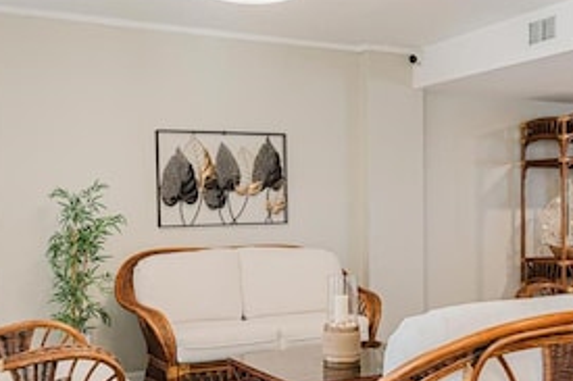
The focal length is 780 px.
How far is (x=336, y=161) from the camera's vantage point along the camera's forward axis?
243 inches

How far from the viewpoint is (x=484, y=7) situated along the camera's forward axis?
4992 millimetres

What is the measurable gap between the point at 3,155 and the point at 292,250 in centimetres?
203

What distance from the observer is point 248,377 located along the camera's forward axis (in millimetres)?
3715

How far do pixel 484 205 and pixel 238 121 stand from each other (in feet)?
7.93

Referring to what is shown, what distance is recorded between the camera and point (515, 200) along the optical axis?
698cm

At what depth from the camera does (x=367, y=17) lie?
526cm

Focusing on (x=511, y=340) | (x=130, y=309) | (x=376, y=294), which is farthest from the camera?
(x=376, y=294)

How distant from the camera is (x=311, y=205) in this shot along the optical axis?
19.9ft

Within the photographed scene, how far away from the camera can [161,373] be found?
4848 millimetres

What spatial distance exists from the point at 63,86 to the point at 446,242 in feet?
10.9

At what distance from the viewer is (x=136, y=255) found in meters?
5.30

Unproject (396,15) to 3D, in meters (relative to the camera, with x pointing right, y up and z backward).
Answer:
(0.74, 1.15, -5.20)

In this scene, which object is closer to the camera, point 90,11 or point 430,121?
point 90,11

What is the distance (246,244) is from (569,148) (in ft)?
10.4

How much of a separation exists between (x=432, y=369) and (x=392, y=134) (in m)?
4.43

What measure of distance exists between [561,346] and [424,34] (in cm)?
409

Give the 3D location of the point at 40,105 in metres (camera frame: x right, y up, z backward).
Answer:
(-1.59, 0.55, -5.25)

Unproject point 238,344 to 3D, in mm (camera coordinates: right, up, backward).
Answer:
(-286, -940, -4701)

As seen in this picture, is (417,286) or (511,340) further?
(417,286)

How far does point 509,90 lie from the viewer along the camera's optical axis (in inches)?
253

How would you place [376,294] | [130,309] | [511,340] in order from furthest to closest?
[376,294] → [130,309] → [511,340]

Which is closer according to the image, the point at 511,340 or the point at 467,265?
the point at 511,340
